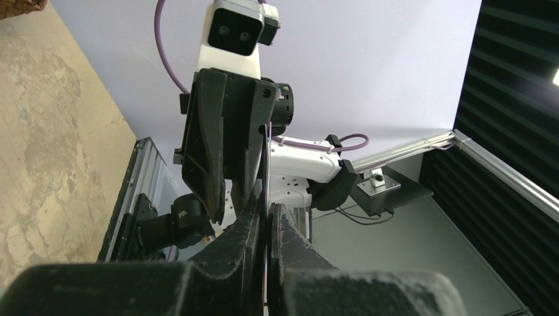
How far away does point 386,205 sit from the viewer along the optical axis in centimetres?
90.1

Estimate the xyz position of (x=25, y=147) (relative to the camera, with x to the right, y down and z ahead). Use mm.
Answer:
(-321, -15, 350)

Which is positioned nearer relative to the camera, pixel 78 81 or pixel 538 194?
pixel 78 81

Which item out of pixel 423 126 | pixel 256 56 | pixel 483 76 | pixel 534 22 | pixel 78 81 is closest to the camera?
pixel 256 56

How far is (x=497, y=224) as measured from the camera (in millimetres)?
2529

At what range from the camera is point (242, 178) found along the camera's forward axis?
0.745ft

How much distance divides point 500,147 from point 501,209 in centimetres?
60.0

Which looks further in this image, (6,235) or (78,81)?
(78,81)

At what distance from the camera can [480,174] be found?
2554 mm

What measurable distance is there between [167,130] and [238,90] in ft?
1.86

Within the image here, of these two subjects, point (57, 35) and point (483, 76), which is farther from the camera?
point (483, 76)

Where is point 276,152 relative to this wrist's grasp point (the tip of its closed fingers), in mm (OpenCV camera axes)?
(-3, -35, 284)

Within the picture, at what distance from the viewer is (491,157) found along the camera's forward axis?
33.09 inches

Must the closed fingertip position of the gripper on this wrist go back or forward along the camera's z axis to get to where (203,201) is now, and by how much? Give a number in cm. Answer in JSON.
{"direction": "forward", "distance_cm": 7.9}

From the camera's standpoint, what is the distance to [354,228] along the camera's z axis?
10.972ft

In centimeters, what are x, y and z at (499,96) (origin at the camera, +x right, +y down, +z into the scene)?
(160.3, -46.7, 208.5)

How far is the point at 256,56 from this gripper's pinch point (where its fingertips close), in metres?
0.17

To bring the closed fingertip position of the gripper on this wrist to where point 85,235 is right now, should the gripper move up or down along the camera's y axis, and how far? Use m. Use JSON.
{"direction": "down", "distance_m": 0.086}

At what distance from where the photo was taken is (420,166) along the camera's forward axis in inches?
133.83

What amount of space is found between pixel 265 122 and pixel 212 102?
0.05m

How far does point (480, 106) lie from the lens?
2.28 m

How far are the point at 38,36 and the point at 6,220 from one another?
0.30 m

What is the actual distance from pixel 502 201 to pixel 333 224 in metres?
1.69

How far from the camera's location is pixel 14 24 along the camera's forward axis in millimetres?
396

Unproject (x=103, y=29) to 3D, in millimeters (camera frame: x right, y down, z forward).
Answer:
(-375, -269, 586)

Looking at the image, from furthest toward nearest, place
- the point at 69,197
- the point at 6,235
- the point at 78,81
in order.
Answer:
1. the point at 78,81
2. the point at 69,197
3. the point at 6,235

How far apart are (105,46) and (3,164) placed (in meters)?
0.38
